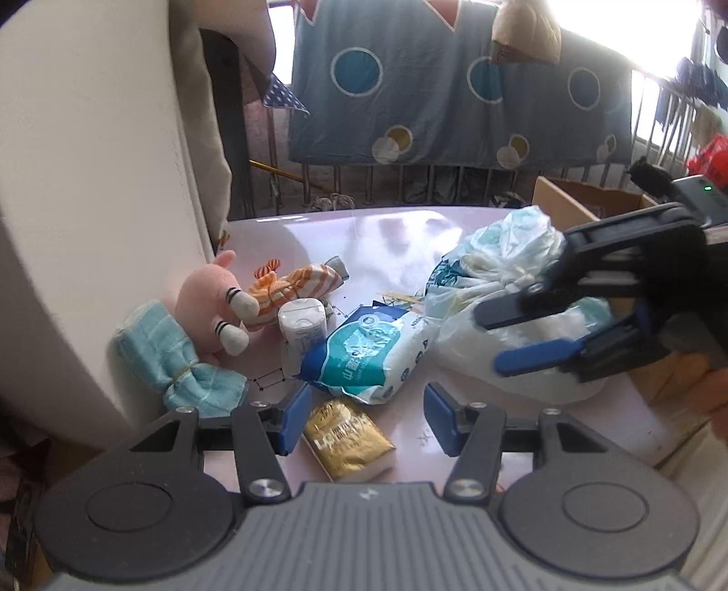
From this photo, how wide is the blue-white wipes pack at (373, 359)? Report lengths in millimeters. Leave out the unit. 81
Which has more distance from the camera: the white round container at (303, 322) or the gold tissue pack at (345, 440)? white round container
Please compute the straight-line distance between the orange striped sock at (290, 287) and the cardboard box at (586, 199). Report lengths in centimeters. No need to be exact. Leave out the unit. 52
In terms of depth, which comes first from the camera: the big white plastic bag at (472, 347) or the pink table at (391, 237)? big white plastic bag
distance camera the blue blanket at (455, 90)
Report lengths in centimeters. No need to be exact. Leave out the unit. 116
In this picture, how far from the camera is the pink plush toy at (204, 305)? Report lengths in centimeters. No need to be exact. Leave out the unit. 32
